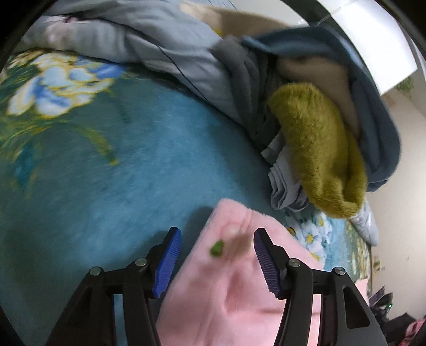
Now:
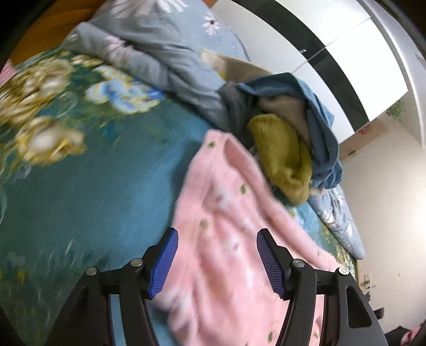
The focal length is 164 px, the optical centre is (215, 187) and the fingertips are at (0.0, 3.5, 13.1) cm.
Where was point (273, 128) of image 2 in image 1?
[314, 111]
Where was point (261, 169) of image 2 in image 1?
[291, 179]
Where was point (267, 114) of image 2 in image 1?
[300, 84]
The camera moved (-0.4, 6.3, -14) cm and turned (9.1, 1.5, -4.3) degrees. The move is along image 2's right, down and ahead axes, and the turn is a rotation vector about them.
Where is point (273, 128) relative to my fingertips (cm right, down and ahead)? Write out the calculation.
In image 1: (314, 111)
Lens distortion: too large to triangulate
Depth by eye ≈ 29.2 cm
Right of the camera ≈ 11.2 cm
Down from the camera ≈ -11.5 cm
Offset = (right, down, depth) − fingertips = (11.2, -11.5, 29.2) − (0.0, 3.5, 13.1) = (11.2, -15.0, 16.1) cm
Between the fingers? no
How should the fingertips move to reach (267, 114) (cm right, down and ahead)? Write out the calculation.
In image 1: (300, 84)
Lens distortion: too large to triangulate
Depth by eye ≈ 29.4 cm
Right of the camera ≈ 10.4 cm
Down from the camera ≈ -14.6 cm
Offset = (right, down, depth) − fingertips = (10.4, -14.6, 29.4) − (0.0, 3.5, 13.1) = (10.4, -18.1, 16.3) cm
Between the fingers? no
